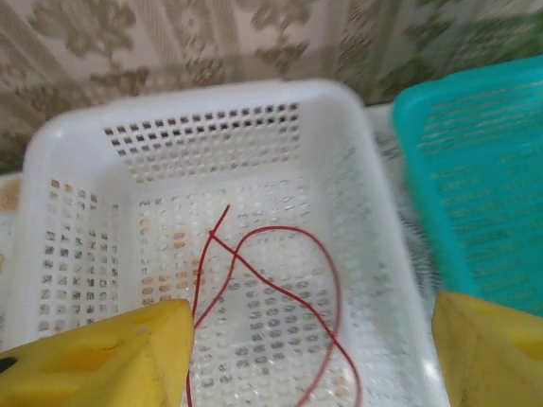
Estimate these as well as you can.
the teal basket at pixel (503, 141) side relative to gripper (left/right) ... Right
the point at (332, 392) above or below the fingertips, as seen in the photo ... Below
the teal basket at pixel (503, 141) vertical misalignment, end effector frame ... Down: 6.7 cm
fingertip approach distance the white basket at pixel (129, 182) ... 23.4 cm
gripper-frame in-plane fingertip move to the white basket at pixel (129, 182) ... Left: 16.6 cm, down: 7.8 cm
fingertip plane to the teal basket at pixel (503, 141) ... 31.7 cm
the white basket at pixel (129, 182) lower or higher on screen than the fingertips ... Higher
